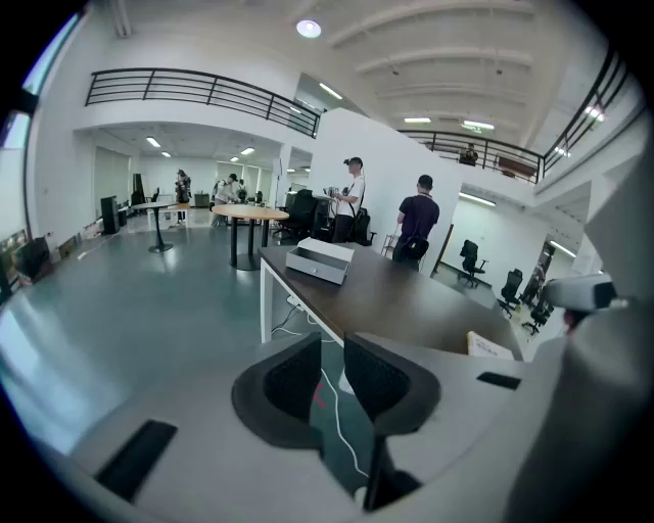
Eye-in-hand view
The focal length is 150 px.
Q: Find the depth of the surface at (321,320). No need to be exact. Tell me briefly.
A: The surface at (321,320) sits 0.4 m from the camera.
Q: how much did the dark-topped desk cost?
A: Can't tell from the photo
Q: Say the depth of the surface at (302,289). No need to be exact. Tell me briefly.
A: The camera depth at the surface at (302,289) is 0.5 m.
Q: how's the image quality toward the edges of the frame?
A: It's a fisheye view with strong distortion and black, vignetted corners.
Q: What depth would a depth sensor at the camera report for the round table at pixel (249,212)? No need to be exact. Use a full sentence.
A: The depth of the round table at pixel (249,212) is 1.6 m.
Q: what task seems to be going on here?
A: Unclear, the gripper isn't holding anything visible
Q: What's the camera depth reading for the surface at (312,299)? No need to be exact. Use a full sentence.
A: The camera is separated from the surface at (312,299) by 0.5 m.
